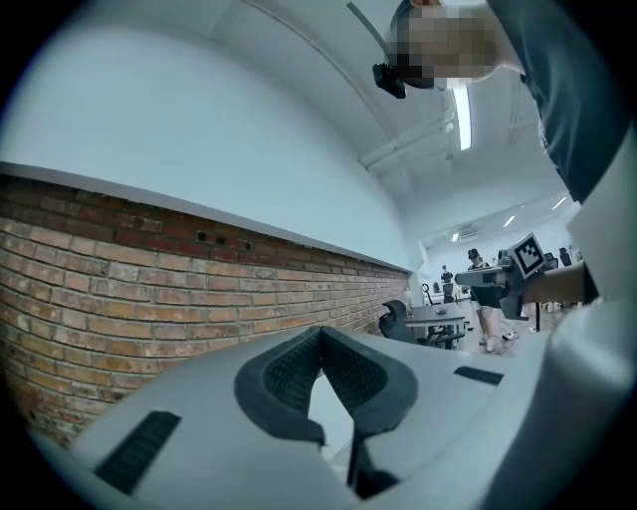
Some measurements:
camera proximity the spot at column 424, row 152 vs the spot at column 262, row 255 = the spot at column 262, row 255
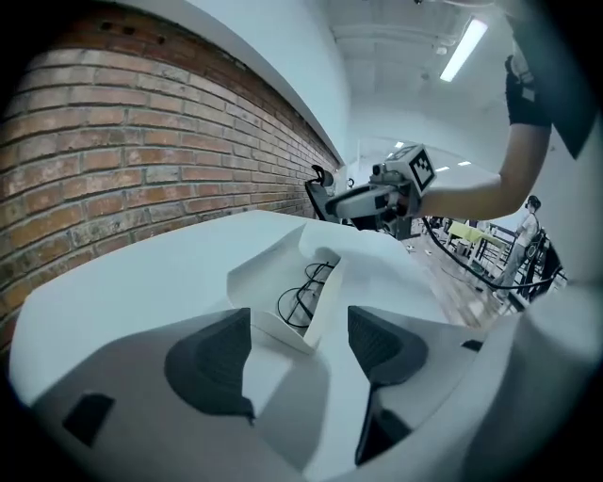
camera proximity the spot at column 351, row 161 vs the spot at column 206, row 310 = the spot at column 206, row 310
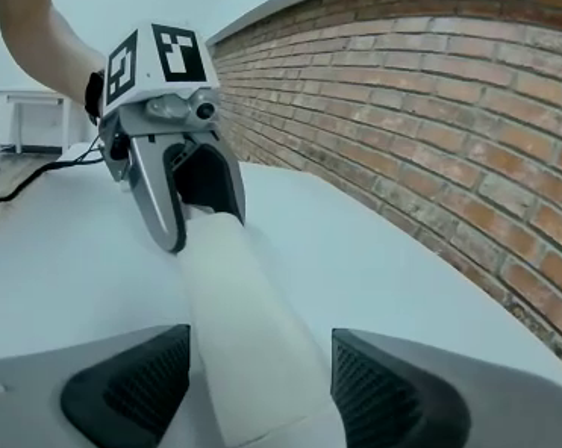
camera proximity the spot at column 403, row 252 vs the spot at column 364, row 192 = the spot at column 403, row 252
